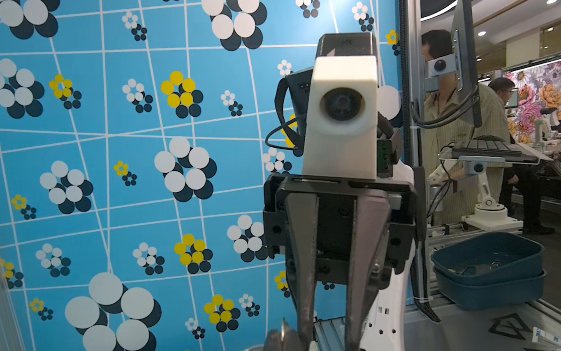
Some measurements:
1. what's the real distance pixel x=85, y=291 to pixel x=241, y=131
52 cm
2. For this image, determine the depth of pixel x=241, y=131.
64 cm
3. Need depth of pixel x=212, y=124 from the camera.
64 cm
4. What's the depth of pixel x=30, y=220 in this frame?
61 cm
5. Distance from camera to pixel x=98, y=108: does it exceed 100 cm?
no
6. What is the distance between the camera and pixel x=119, y=336?
67 cm
7. Depth estimate for pixel x=85, y=291, please.
65 cm
